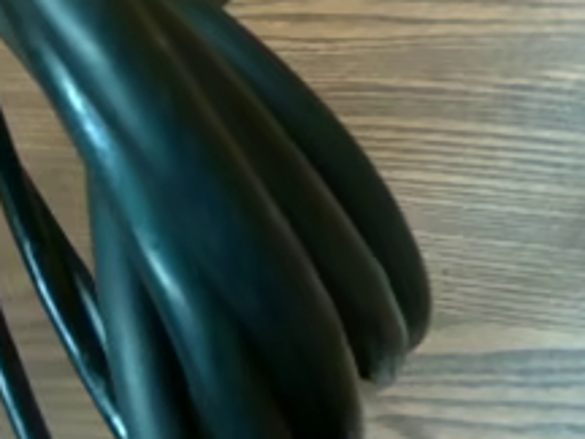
Estimate the camera's range to the spot at (345, 88). I need it in cm. Number only. 37.4
Depth of the spot at (98, 31) from the viewer, in cm? Number only. 6.3
how far away is the spot at (52, 345) from the spot at (98, 31)
I need it in cm. Number only. 40.7
Tell me how much more distant the spot at (307, 36) is than the spot at (553, 163). I need it in cm. Number only. 5.9
